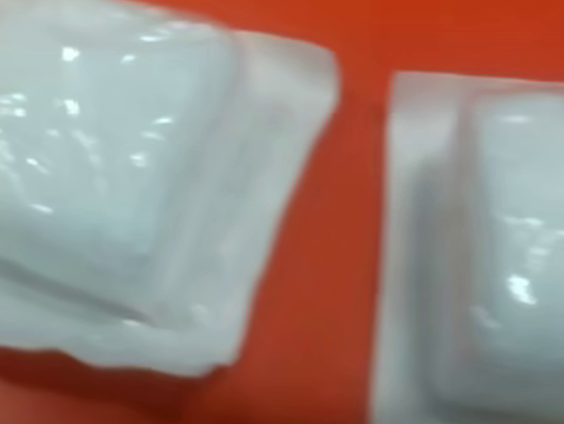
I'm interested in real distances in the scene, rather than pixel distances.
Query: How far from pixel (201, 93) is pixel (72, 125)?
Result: 0.023 m
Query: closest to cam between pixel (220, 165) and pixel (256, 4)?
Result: Pixel (220, 165)
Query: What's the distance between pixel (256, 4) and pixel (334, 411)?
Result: 0.089 m
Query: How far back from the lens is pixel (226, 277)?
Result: 0.202 m
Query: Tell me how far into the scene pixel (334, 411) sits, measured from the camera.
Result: 0.197 m
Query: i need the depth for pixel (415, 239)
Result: 0.206 m
